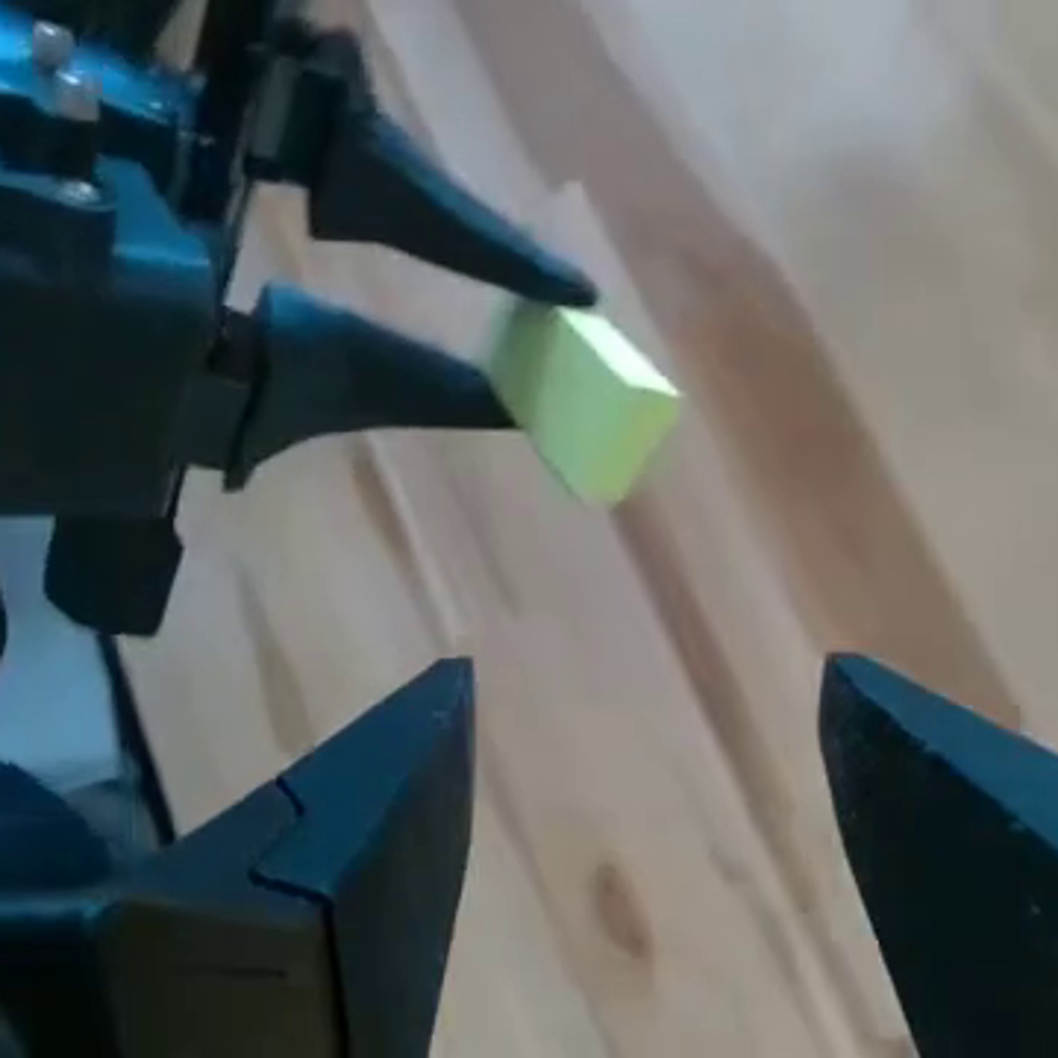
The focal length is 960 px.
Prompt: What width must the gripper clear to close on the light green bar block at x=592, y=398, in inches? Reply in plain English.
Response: Approximately 1.3 in.

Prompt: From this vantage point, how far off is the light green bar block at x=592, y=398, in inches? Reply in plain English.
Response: Roughly 8.5 in from the viewpoint.

